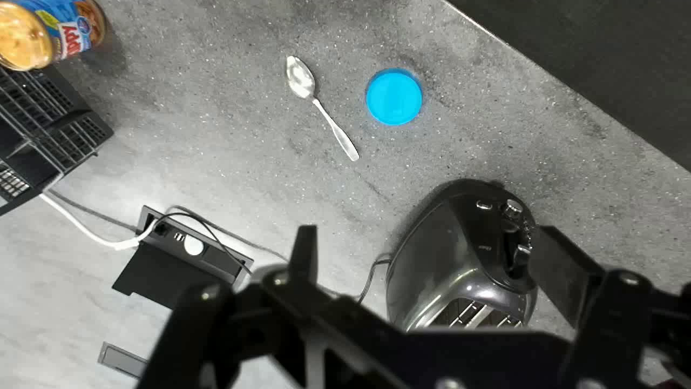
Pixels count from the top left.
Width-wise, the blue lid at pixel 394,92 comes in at 0.072 m.
